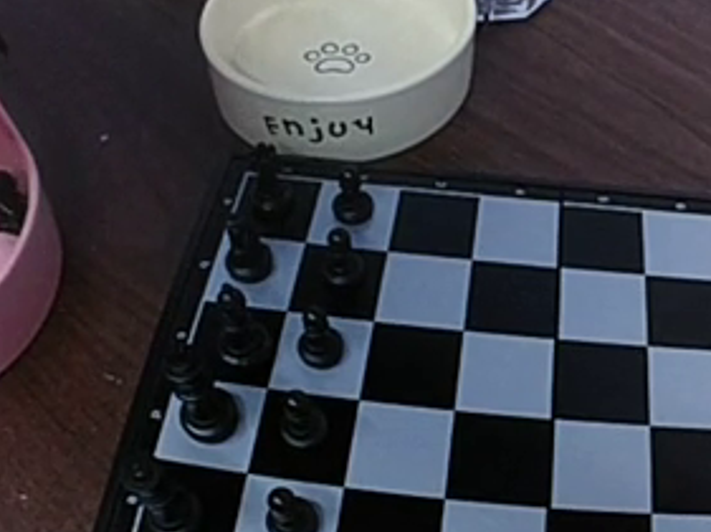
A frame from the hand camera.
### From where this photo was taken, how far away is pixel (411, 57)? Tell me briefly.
Relative to the camera, pixel (411, 57) sits at a depth of 39.5 cm.

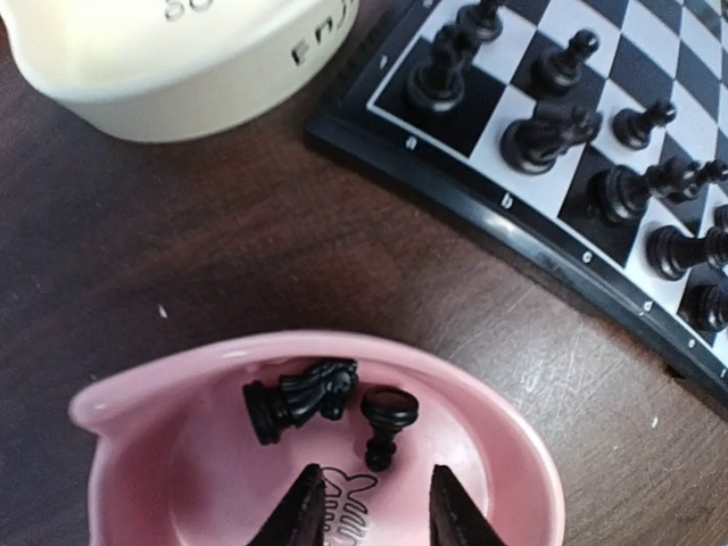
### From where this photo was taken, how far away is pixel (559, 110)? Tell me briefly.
Relative to the camera, pixel (559, 110) sits at a depth of 7.8 cm.

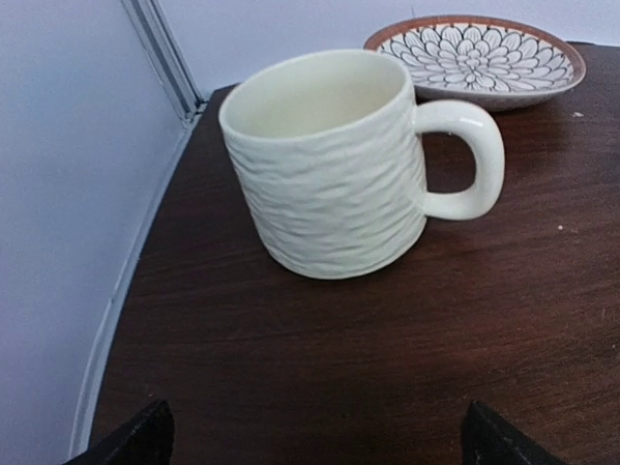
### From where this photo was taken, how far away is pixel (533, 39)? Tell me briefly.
Relative to the camera, pixel (533, 39) sits at a depth of 27.2 cm.

